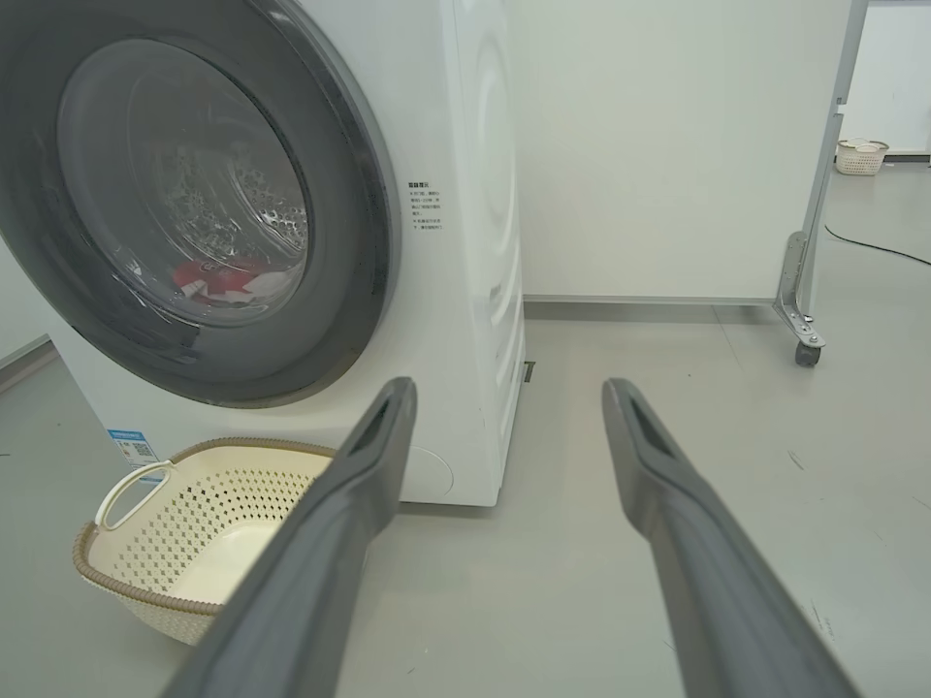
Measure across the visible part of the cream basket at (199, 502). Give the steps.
Physical span: about 23.5 cm
Edges: (125, 604), (247, 438)
Apparent span = sqrt((247 - 125)^2 + (604 - 438)^2) = 206 px
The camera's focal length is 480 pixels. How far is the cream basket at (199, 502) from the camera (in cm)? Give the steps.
Distance = focal length * physical span / apparent span = 480 * 23.5 / 206 = 54.8 cm
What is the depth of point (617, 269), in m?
1.033
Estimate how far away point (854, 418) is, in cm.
77.9
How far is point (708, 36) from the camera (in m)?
0.761
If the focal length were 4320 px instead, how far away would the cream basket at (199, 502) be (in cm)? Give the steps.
Distance = focal length * physical span / apparent span = 4320 * 23.5 / 206 = 492.8 cm
